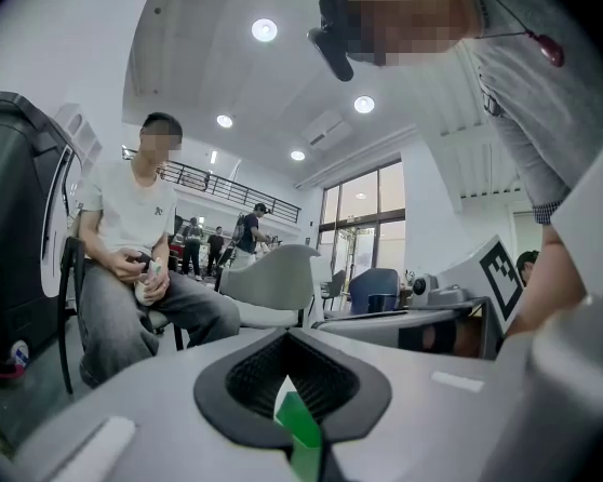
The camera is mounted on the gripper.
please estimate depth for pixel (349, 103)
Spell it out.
Twelve feet

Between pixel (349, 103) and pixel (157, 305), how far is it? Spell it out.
Eighteen feet

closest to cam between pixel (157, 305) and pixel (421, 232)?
Pixel (157, 305)

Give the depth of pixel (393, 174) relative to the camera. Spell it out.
Fourteen feet

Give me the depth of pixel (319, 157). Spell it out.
Nineteen feet

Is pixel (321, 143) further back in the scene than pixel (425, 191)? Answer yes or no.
Yes

